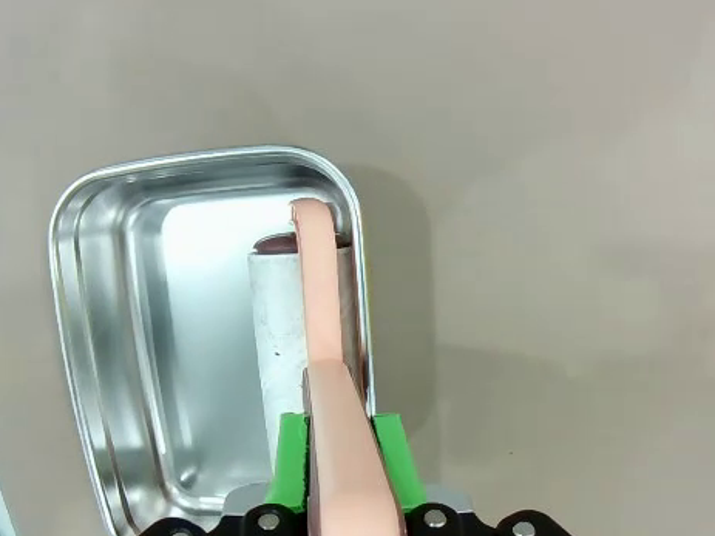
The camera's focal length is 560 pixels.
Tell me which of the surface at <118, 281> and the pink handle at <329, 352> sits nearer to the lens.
pink handle at <329, 352>

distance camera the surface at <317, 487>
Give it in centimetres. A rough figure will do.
11

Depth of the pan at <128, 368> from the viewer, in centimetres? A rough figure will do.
25

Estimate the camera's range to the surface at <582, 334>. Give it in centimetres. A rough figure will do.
25

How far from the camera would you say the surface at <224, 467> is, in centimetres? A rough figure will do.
27

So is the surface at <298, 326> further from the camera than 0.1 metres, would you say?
Yes

